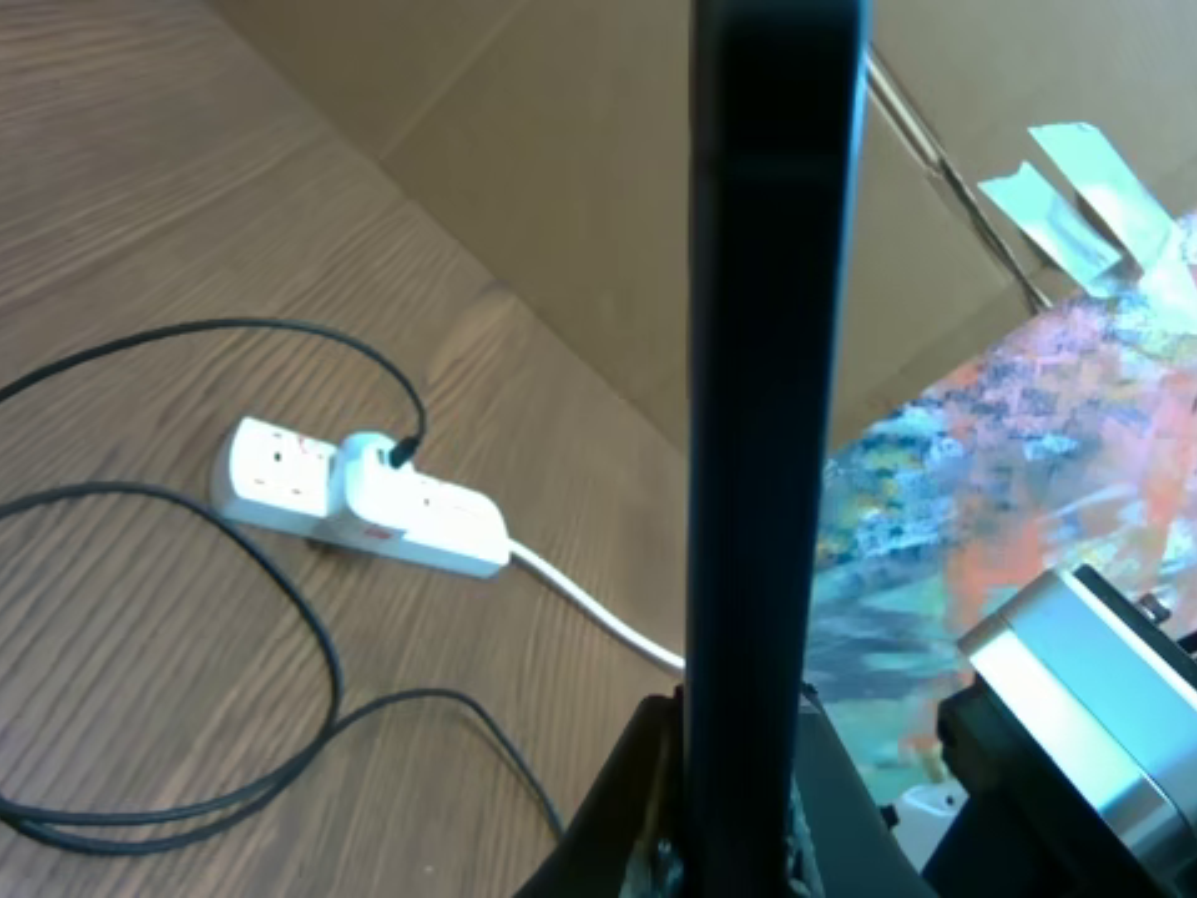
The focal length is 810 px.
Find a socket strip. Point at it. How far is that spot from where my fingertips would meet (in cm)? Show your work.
Where the fingertips would meet: at (692, 737), depth ≈ 9.5 cm
Socket strip: at (280, 490), depth ≈ 47.6 cm
Ahead = object depth − fingertip depth = 47.6 − 9.5 = 38.1 cm
Right of the fingertips ≈ -24.7 cm
Down from the fingertips ≈ -1.0 cm
Distance = √(ahead² + right² + down²) = √(38.1² + (-24.7)² + (-1.0)²) = 45.4 cm
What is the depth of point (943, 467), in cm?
107.7
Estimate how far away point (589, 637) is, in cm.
66.9
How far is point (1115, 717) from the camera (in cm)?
12.4
